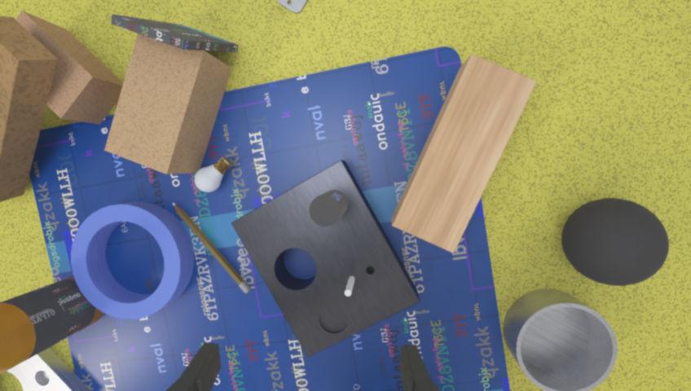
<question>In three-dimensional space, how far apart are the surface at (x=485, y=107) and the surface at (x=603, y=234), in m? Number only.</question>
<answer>0.122</answer>
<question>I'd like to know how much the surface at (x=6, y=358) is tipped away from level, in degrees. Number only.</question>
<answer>64</answer>
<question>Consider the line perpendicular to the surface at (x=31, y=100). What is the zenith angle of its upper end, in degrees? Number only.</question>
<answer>90</answer>
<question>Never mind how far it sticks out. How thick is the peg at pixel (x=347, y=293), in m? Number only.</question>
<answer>0.005</answer>
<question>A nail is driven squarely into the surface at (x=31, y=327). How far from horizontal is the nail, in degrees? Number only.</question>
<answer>1</answer>
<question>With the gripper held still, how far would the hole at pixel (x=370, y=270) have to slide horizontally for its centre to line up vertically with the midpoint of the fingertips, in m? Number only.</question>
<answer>0.022</answer>
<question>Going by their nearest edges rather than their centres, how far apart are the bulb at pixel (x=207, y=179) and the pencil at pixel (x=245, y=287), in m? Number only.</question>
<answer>0.030</answer>
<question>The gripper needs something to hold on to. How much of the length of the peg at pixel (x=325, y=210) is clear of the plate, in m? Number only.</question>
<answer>0.048</answer>
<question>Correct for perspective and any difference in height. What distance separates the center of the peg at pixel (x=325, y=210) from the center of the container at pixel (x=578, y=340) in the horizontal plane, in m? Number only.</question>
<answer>0.217</answer>
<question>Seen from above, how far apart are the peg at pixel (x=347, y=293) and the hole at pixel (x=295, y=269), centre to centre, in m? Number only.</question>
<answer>0.048</answer>
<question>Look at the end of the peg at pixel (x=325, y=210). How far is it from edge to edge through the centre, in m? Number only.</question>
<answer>0.022</answer>
